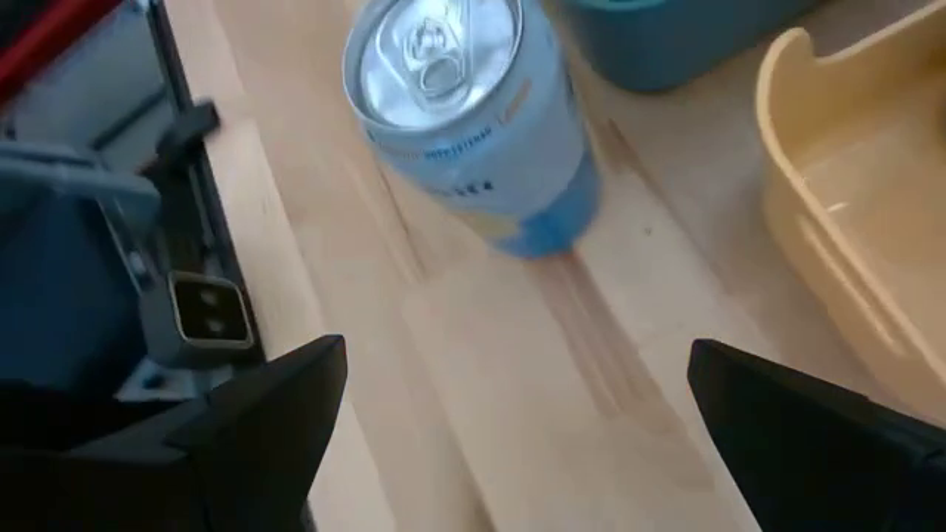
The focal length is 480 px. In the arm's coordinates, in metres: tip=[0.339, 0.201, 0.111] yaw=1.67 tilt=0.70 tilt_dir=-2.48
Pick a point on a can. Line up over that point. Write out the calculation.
Can: pixel (473, 120)
Where the gripper would land: (605, 361)
Error right in the image ≈ -0.011 m
Error up in the image ≈ 0.059 m
Image right, in the arm's axes = (cos(yaw), sin(yaw)) = (cos(1.67), sin(1.67)) = (-0.099, 0.995)
Image up, in the arm's axes = (-sin(yaw), cos(yaw)) = (-0.995, -0.099)
Move = error right × image right + error up × image up = -0.011 × (-0.099, 0.995) + 0.059 × (-0.995, -0.099) = (-0.058, -0.017) m
Goal = tip + move = (0.339, 0.201) + (-0.058, -0.017) = (0.281, 0.184) m
Length of the move = √((-0.058)² + (-0.017)²) = 0.060 m
Lined up already (within 0.02 m)? 0.060 ≥ 0.02, so no
